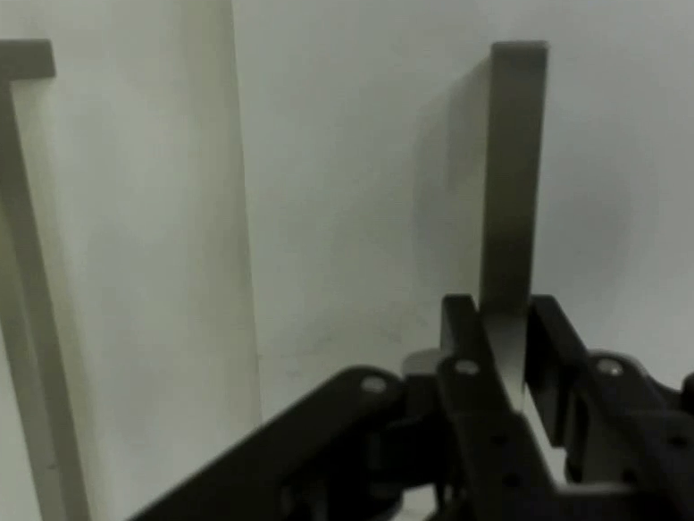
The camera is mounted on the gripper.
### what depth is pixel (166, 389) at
~28.5 centimeters

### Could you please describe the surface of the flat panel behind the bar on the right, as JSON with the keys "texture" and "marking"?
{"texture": "smooth", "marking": "faint smudges"}

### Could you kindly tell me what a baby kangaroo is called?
A joey

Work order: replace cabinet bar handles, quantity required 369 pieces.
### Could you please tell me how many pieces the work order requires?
369 pieces

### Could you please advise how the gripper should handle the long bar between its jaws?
Grip the bar firmly but gently, and pull it slowly and steadily without twisting.

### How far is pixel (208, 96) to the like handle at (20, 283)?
~9.7 centimeters

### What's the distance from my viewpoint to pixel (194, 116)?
~24.3 centimeters

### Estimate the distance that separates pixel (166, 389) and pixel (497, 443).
~21.7 centimeters

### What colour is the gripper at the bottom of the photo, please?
Black

